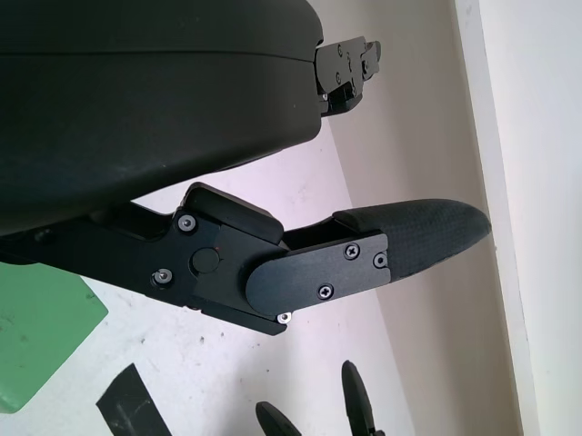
Distance of the green block at <37, 336> from camera < 8 cm? Answer: Nope
Distance of point <509, 229> from camera < 90 cm? Answer: Yep
Distance of point <572, 254> from camera < 30 cm? Answer: Nope
Distance of point <180, 322> from camera < 10 cm? Answer: Nope
Distance of point <375, 103> from camera < 100 cm? Answer: Yep
